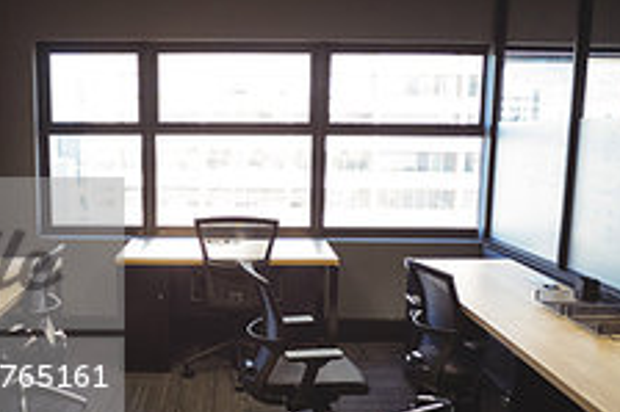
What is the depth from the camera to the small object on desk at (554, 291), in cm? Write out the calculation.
Edge pixels: (533, 292), (574, 292)
Real size parallel to the image plane ≈ 18.8 cm
Size in the image = 574 - 533 = 41 px
Focal length ≈ 640 px
Depth = focal length × real size / size in the image = 640 × 18.8 / 41 = 293.5 cm
